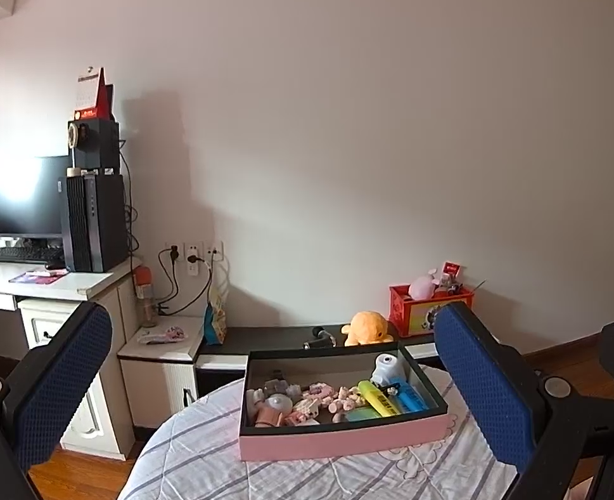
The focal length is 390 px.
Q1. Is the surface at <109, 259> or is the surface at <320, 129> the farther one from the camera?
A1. The surface at <320, 129>

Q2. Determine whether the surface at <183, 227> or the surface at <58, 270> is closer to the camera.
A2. The surface at <58, 270>

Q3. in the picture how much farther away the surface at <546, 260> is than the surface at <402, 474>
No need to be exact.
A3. About 1.4 m

